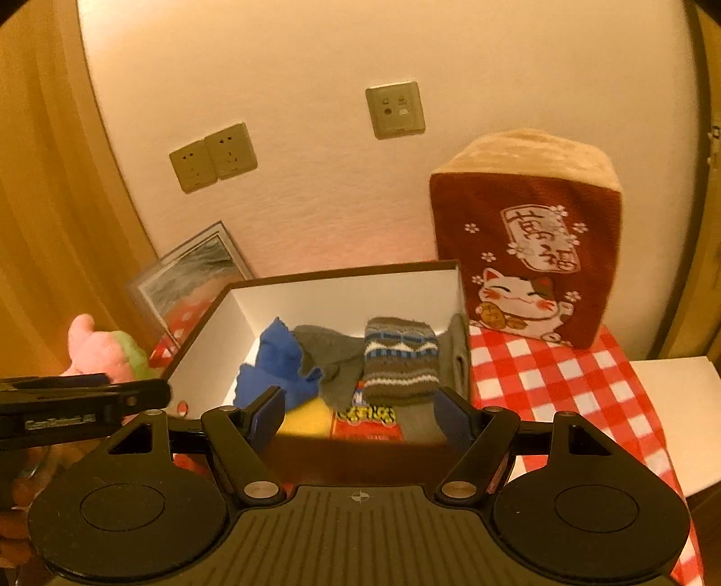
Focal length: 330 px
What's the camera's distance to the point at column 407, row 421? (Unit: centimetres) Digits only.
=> 33.9
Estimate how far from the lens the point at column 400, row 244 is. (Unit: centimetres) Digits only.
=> 62.1
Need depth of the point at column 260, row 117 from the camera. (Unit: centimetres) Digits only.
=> 48.8
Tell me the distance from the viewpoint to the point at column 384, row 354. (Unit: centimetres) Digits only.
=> 39.3
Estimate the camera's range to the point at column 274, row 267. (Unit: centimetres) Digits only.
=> 66.5
